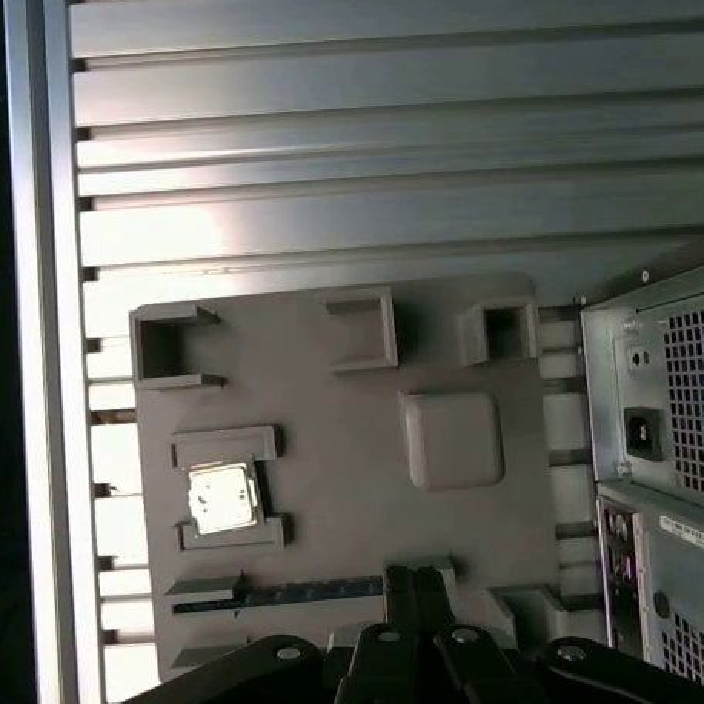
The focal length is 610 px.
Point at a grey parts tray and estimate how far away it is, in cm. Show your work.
Location: (375, 411)
Edges: (145, 492), (546, 457)
Apparent size = √((546 - 145)² + (492 - 457)²) = 403 px
Real size ≈ 21.7 cm
Depth = focal length × real size / apparent size = 610 × 21.7 / 403 = 32.8 cm
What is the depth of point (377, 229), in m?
0.339
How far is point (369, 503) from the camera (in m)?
0.325
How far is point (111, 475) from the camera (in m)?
0.332
